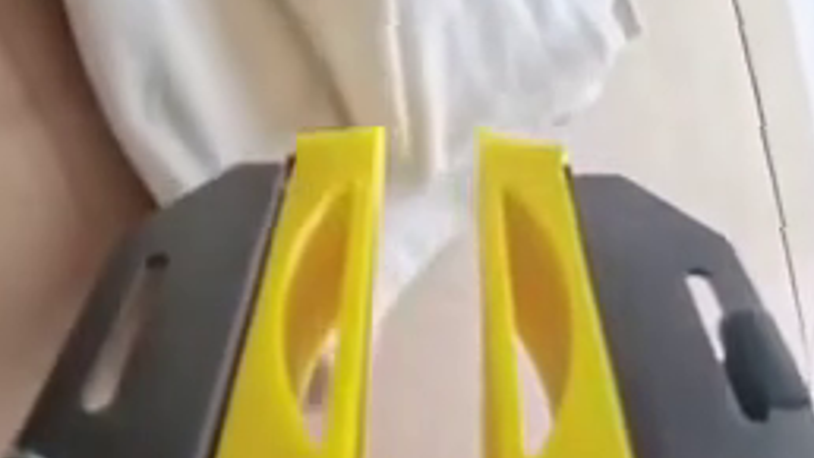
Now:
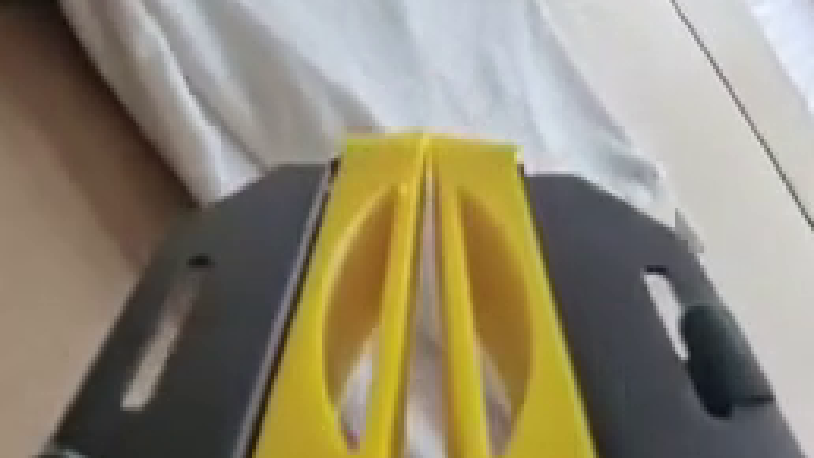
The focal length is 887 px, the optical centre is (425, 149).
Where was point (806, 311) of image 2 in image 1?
[722, 156]
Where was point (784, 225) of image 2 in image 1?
[725, 61]
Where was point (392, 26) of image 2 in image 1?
out of view
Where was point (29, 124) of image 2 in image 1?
out of view
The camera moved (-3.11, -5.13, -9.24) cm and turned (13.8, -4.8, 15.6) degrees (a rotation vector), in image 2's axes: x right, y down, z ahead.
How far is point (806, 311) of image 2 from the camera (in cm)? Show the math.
Match in image 1: (722, 156)
Lens distortion: too large to triangulate
Depth by eye ≈ 78.6 cm
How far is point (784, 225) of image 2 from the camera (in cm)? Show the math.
Match in image 1: (725, 61)
Lens distortion: too large to triangulate
Depth by eye ≈ 86.2 cm
